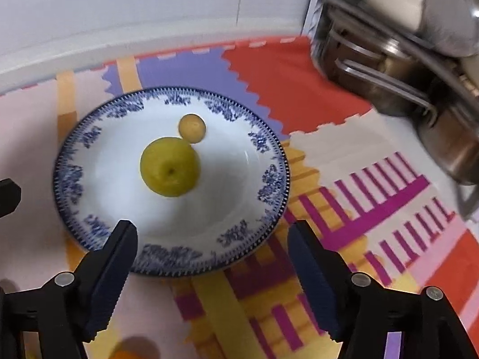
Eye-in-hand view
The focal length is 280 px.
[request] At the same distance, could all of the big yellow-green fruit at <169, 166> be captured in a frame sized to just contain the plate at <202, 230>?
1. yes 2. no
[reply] 1. yes
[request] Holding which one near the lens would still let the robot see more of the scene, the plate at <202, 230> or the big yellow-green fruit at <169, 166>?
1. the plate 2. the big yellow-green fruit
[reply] 2. the big yellow-green fruit
